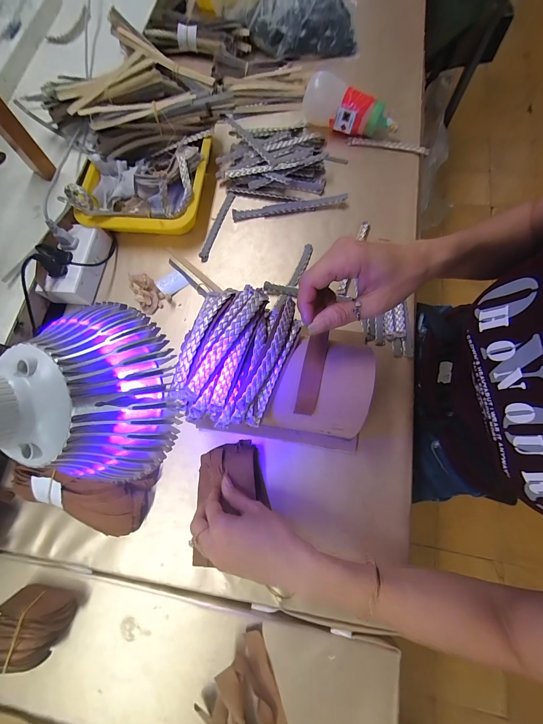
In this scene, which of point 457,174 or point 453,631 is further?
point 457,174

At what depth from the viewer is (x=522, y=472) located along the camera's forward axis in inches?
9.55

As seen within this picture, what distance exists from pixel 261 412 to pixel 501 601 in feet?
0.959

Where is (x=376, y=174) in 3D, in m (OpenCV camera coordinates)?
(0.177, -0.315, 0.494)

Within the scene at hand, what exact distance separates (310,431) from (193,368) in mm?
175

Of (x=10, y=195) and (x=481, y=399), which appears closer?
(x=481, y=399)

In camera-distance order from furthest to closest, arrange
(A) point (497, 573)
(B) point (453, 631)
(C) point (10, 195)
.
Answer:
(A) point (497, 573), (C) point (10, 195), (B) point (453, 631)

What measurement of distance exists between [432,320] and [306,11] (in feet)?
2.034

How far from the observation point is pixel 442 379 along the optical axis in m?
0.405

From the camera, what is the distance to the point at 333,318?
25.3 cm

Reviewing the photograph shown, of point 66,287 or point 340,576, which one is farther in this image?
point 66,287

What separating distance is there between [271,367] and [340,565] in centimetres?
20.1

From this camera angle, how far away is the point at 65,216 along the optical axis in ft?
1.494

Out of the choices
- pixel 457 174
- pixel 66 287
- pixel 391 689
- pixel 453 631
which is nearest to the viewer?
pixel 453 631

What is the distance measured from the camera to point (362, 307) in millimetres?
251

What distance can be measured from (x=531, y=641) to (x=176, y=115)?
759 mm

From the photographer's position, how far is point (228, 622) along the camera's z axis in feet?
1.120

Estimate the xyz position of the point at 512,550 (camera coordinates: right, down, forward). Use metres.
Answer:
(0.770, 0.603, 0.937)

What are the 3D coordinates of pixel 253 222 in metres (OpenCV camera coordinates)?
(-0.030, -0.230, 0.481)

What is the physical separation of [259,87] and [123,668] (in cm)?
88.8

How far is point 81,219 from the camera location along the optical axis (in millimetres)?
456

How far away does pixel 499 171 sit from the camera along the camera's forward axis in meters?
1.259

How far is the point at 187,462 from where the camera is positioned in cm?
38.4
